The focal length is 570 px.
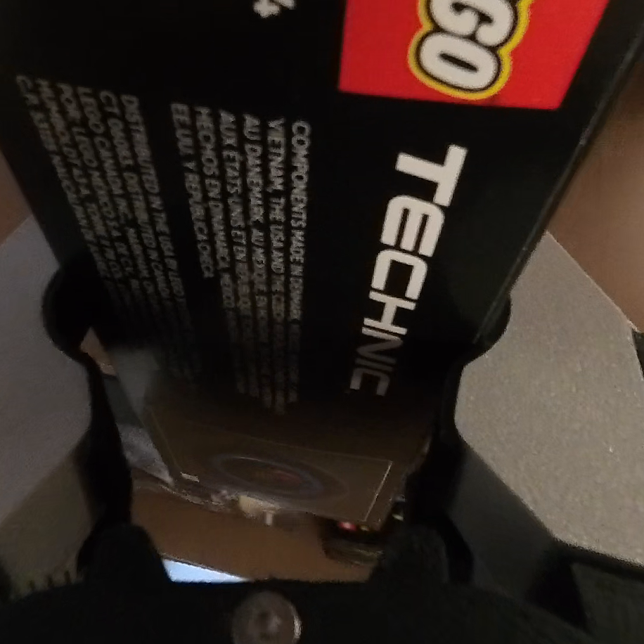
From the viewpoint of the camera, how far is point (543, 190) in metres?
0.06

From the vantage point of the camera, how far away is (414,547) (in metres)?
0.07

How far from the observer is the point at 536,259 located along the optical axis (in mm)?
105

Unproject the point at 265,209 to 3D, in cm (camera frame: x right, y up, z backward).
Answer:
(-0.7, 1.4, -6.9)

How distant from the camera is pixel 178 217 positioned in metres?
0.07

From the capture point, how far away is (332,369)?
0.10m

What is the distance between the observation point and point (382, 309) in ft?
0.27

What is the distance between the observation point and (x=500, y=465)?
0.238 feet

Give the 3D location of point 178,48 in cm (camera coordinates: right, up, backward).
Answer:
(-1.4, 2.7, -5.1)

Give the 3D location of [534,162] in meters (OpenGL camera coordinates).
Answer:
(0.022, 0.017, -0.059)

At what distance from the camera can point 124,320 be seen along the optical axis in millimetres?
97

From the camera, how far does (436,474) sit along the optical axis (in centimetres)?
8.4
